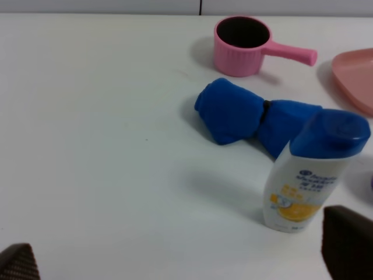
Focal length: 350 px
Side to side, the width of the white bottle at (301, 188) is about 55 mm.
